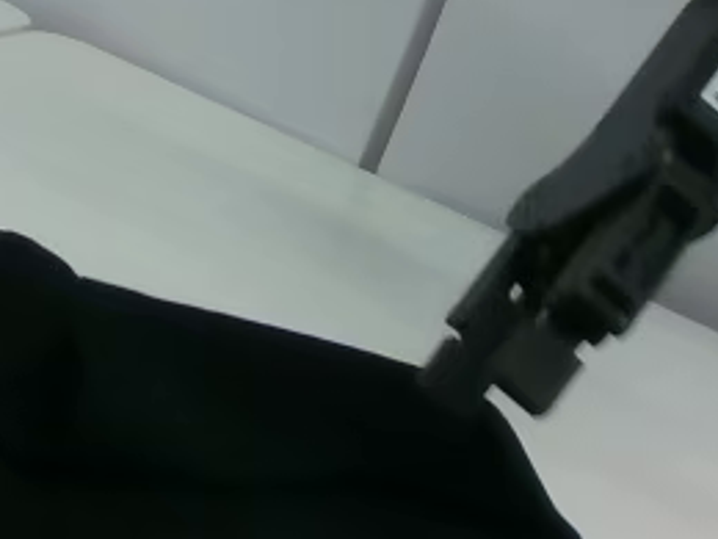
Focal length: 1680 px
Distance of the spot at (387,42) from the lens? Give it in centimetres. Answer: 89.7 cm
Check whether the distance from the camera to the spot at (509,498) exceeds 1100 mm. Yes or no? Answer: No
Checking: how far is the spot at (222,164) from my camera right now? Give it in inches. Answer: 32.3 in
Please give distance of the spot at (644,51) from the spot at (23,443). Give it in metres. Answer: 0.485 m
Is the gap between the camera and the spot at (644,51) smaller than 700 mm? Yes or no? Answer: No
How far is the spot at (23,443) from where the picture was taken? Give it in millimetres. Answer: 476 mm
